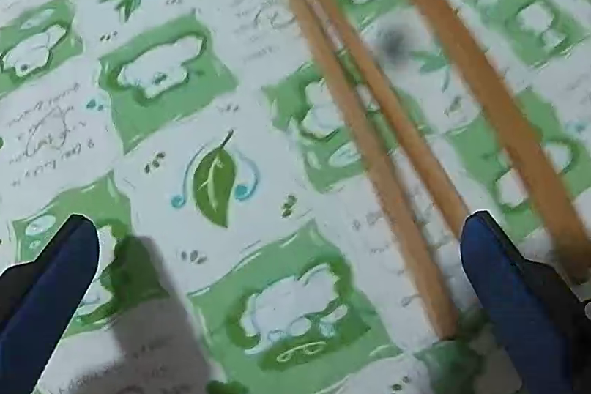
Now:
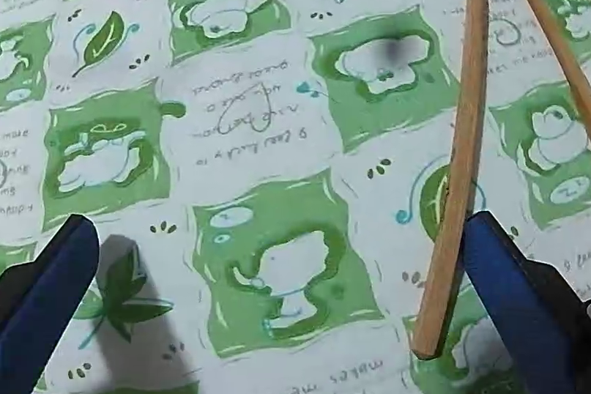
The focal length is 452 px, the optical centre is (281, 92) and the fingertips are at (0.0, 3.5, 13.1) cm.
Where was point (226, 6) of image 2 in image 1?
[33, 46]
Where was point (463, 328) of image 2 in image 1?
[247, 297]
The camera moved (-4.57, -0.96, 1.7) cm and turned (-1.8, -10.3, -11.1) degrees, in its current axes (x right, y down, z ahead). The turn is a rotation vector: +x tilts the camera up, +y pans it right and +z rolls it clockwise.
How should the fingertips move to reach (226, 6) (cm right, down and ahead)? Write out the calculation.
In image 1: (33, 46)
Lens distortion: too large to triangulate
Depth: about 16.5 cm
Right of the camera = (x - centre x) * depth / focal length = (226 - 281) * 16.5 / 452 = -2.0 cm
Down from the camera = (y - centre y) * depth / focal length = (6 - 92) * 16.5 / 452 = -3.1 cm
Offset = (right, down, depth) - fingertips = (-2.0, -3.1, 16.5) - (0.0, 3.5, 13.1) = (-2.0, -6.6, 3.4) cm
Between the fingers? no
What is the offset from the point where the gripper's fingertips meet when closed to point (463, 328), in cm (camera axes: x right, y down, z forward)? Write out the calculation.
In image 1: (247, 297)
Lens distortion: too large to triangulate
Depth: about 9.8 cm
Right of the camera: about 4.7 cm
Down from the camera: about 6.1 cm
Offset = (right, down, depth) - fingertips = (4.7, 6.1, 9.8) - (0.0, 3.5, 13.1) = (4.7, 2.6, -3.3) cm
Between the fingers? maybe
